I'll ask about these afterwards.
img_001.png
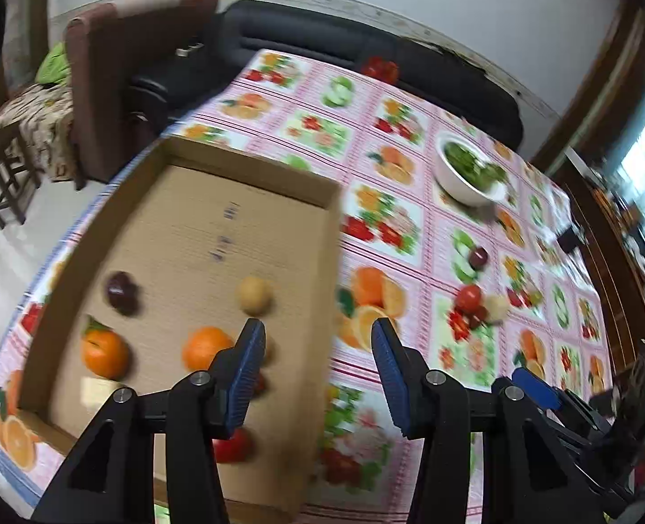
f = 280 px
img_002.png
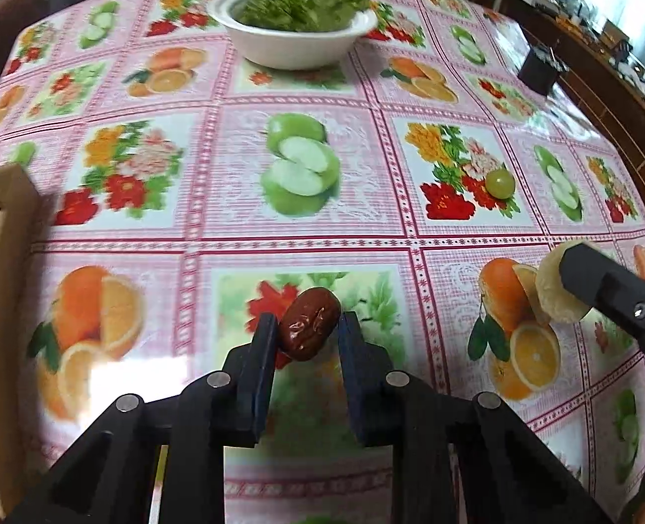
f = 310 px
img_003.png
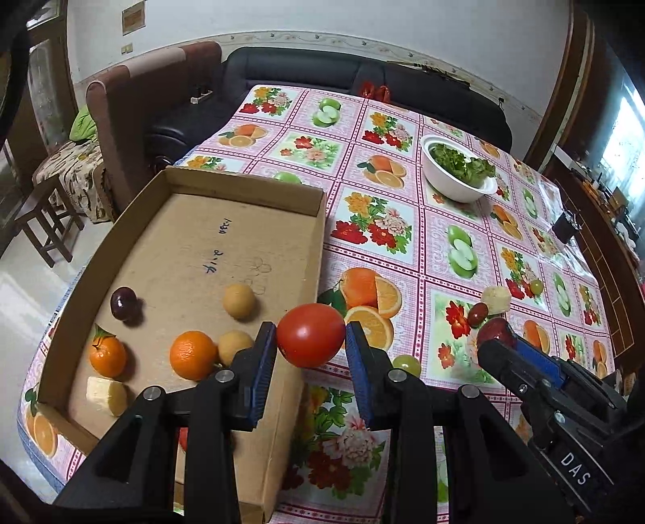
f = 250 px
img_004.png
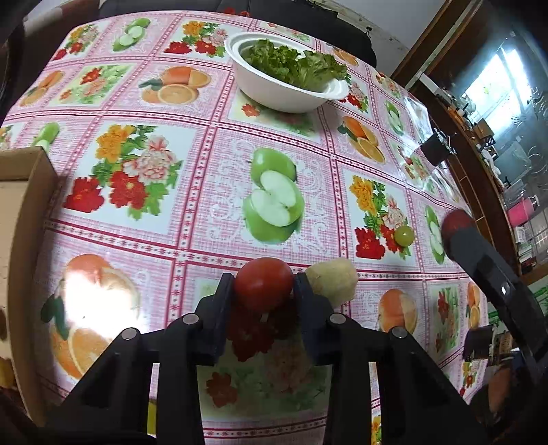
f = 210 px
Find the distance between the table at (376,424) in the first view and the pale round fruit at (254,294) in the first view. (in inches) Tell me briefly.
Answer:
5.6 inches
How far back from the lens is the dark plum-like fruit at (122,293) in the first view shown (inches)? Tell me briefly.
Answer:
That's 6.3 inches.
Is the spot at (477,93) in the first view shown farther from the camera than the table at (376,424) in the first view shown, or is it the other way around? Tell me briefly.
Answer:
The spot at (477,93) in the first view shown is deeper.
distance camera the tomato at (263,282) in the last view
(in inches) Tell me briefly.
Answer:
Looks like 4.2 inches.
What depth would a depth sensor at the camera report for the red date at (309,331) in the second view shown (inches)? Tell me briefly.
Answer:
4.5 inches.
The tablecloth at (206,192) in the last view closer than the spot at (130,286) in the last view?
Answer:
no
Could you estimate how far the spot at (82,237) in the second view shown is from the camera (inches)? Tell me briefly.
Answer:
Estimated at 5.6 inches.
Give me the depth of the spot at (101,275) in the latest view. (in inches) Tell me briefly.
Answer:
4.0 inches or so.
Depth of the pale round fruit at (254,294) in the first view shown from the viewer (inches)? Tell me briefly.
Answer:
Somewhere near 7.8 inches.
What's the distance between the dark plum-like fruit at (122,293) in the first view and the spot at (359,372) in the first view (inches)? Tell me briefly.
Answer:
approx 7.6 inches
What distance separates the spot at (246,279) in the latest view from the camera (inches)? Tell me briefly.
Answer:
It's 4.3 inches away.
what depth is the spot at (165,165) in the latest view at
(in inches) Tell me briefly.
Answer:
Estimated at 5.7 inches.
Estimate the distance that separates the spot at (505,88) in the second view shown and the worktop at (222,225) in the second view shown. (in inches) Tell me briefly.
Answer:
About 14.6 inches, straight-line.
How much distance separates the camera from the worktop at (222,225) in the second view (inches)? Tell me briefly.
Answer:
About 6.2 inches from the camera.
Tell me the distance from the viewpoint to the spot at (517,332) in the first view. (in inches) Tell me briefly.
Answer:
Depth: 11.2 inches.
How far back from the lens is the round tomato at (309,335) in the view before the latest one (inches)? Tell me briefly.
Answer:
About 4.2 inches.
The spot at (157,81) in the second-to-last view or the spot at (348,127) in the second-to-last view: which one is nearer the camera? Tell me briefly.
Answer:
The spot at (348,127) in the second-to-last view is closer to the camera.
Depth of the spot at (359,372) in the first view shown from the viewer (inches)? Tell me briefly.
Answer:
8.4 inches, roughly.
